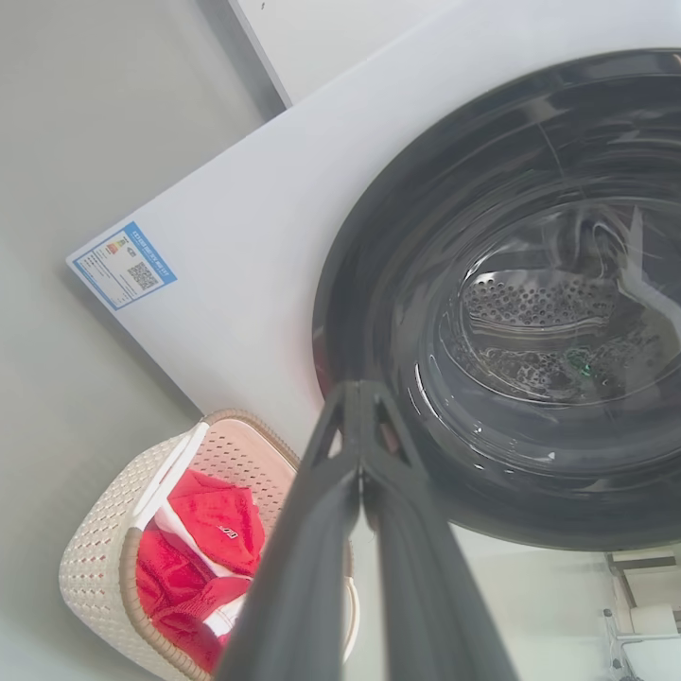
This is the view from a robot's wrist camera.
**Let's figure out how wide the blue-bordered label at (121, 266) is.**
about 6.5 centimeters

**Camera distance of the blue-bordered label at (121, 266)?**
about 47.4 centimeters

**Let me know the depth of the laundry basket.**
about 51.6 centimeters

